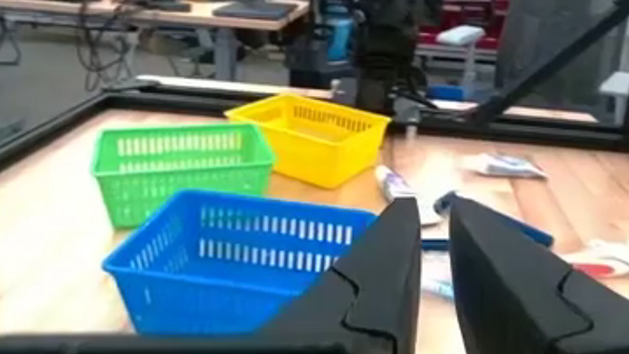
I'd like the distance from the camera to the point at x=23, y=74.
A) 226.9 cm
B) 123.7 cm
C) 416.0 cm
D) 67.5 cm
C
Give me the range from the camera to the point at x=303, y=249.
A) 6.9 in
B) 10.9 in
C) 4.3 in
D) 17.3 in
D
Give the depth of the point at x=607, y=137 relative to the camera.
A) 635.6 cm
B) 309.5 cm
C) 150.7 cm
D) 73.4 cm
D
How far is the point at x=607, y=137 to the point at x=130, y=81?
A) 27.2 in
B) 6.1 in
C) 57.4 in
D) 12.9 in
A
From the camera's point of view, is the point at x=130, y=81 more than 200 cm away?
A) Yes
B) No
B
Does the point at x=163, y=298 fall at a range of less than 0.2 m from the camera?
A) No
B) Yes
A
